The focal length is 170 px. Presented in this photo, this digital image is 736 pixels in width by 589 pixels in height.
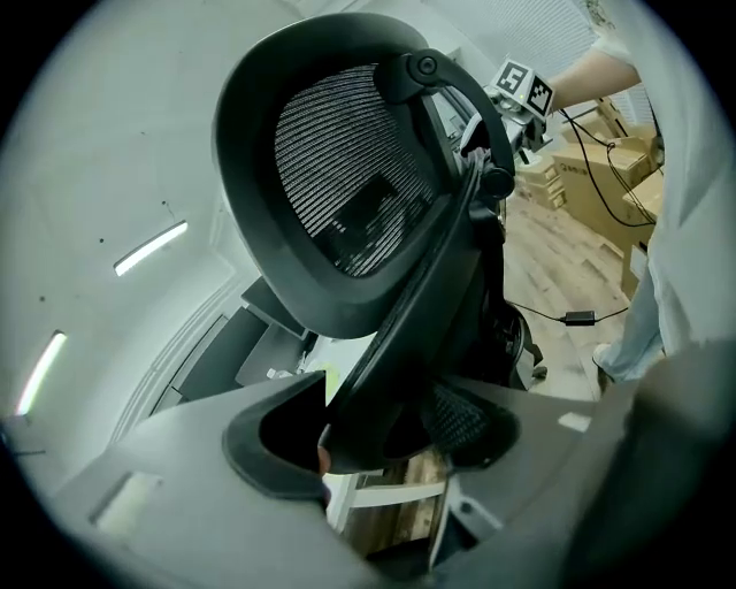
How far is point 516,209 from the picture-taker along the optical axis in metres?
1.442

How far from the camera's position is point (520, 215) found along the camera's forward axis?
1356 millimetres

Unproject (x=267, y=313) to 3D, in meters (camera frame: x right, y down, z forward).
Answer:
(-0.412, 0.091, 0.639)

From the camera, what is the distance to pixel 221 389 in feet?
2.187

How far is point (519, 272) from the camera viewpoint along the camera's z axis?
1066 millimetres

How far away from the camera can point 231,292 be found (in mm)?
2708

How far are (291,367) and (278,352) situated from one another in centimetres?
9.6

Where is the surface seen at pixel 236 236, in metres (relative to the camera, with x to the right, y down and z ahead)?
(-2.478, -1.015, 2.691)

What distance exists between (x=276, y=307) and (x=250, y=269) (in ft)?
10.301

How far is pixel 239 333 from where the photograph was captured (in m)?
0.822

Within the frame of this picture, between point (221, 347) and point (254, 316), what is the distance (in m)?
0.258

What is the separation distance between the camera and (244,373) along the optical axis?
615mm

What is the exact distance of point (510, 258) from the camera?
3.953 ft

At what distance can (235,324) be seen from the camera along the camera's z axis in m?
0.817

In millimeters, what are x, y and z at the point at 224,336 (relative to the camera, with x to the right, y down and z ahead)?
(-778, 246, 759)
